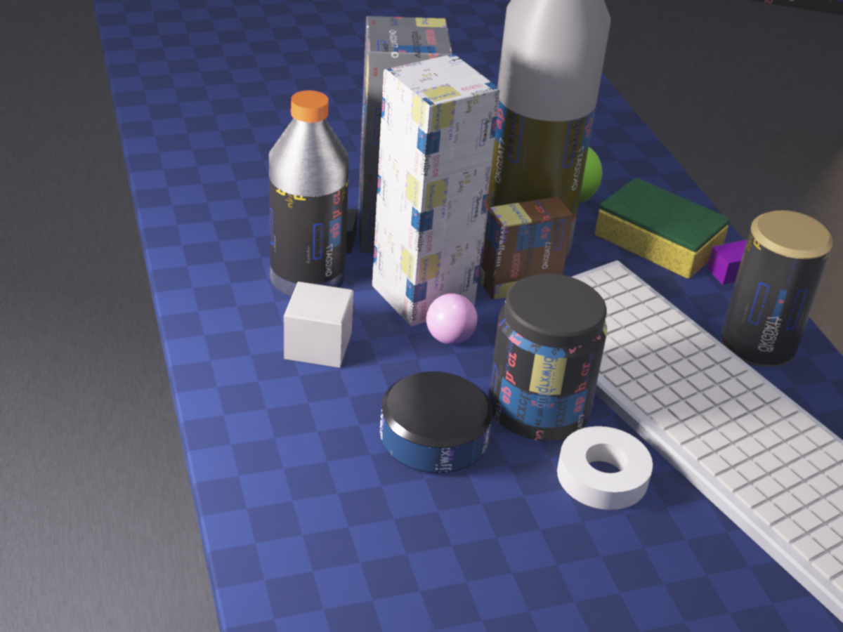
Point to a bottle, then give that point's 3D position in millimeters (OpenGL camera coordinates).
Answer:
(308, 199), at (-94, 97, -1021)

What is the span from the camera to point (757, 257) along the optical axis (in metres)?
1.00

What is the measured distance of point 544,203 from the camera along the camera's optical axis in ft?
3.55

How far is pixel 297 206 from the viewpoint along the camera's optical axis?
102.6cm

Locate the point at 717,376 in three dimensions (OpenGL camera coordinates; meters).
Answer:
(0.244, -0.050, -1.013)

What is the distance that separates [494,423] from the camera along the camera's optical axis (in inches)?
38.40

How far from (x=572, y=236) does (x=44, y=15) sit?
2.38 meters

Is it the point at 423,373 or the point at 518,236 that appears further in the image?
the point at 518,236

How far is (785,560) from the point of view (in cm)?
87.0

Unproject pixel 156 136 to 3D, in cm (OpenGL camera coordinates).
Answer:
(-27.7, 18.8, -128.4)

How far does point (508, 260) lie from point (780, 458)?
11.35 inches

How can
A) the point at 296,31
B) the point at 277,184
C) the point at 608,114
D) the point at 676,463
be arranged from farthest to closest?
the point at 296,31
the point at 608,114
the point at 277,184
the point at 676,463

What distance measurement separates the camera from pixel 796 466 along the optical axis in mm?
935

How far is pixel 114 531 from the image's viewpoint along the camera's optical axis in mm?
1825

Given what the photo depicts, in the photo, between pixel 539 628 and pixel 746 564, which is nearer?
pixel 539 628

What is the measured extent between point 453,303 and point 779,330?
273 millimetres

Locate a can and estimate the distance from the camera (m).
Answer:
(435, 422), 0.920 m

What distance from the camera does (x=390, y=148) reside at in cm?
100.2

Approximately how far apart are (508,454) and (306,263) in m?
0.25
